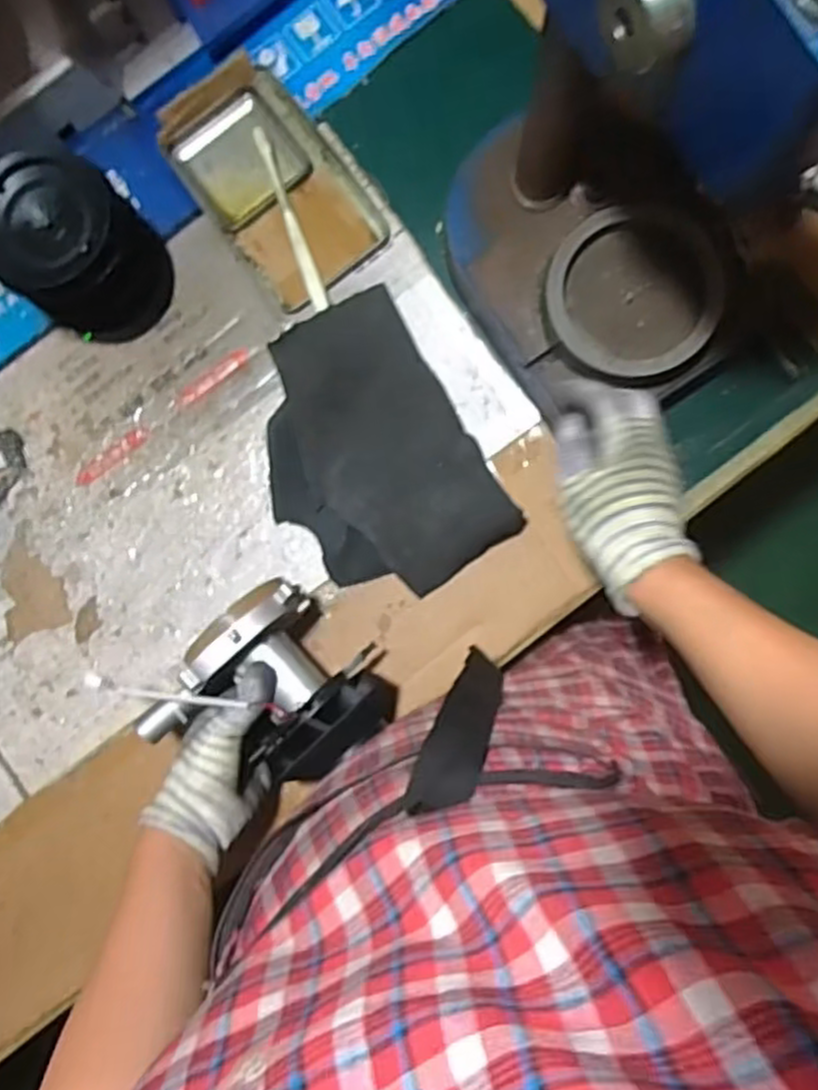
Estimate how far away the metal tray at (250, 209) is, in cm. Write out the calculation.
Edges: (192, 86), (345, 277)
Physical size ≈ 20.6 cm
Size in pixels = √((345 − 192)² + (277 − 86)²) = 245 px
Focal length ≈ 740 px
Distance from the camera = focal length × physical size / size in pixels = 740 × 20.6 / 245 = 62.2 cm
